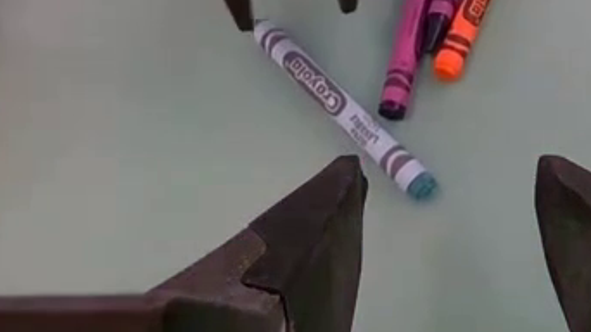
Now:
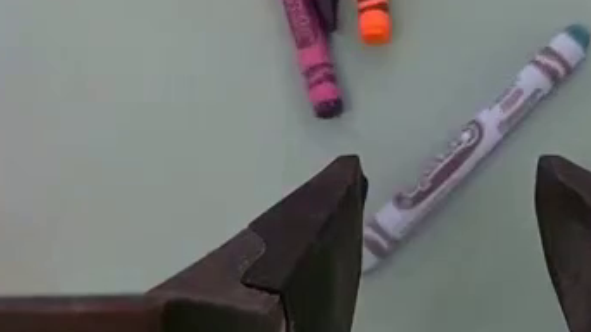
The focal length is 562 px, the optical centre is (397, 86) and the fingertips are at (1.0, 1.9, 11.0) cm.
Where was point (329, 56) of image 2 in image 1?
[414, 70]
